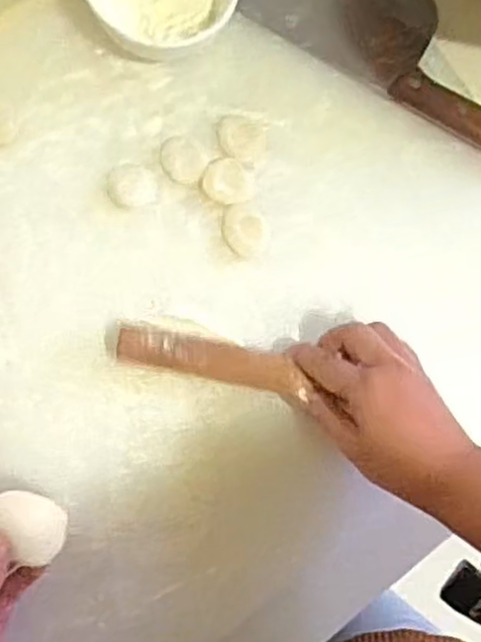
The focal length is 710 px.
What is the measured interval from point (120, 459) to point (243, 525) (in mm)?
105

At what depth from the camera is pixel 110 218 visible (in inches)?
21.80

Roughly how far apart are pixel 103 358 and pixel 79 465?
3.20 inches

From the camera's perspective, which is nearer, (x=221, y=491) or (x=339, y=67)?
(x=221, y=491)

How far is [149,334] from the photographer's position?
1.696 feet

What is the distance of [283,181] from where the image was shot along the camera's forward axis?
1.877 feet

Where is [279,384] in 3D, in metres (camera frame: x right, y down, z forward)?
(0.029, 0.048, 0.524)

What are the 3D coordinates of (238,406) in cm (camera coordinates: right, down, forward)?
(-0.2, 6.6, 53.8)

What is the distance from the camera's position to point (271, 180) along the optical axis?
570 millimetres

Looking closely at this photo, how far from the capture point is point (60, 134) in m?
0.57

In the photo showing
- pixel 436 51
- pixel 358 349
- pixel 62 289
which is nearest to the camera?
pixel 358 349

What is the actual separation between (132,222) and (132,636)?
1.015 feet

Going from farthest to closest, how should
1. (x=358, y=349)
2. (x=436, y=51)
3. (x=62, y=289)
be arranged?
1. (x=436, y=51)
2. (x=62, y=289)
3. (x=358, y=349)

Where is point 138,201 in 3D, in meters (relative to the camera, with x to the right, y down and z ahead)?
(-0.078, -0.090, 0.557)

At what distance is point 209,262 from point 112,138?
121 mm

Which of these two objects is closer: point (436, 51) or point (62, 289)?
point (62, 289)

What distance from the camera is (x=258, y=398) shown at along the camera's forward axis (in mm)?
540

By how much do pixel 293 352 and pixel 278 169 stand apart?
15.0cm

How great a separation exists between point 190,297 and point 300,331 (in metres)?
0.09

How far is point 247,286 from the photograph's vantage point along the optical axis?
559 mm

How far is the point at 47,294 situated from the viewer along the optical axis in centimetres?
53.9

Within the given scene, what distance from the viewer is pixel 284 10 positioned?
588 millimetres
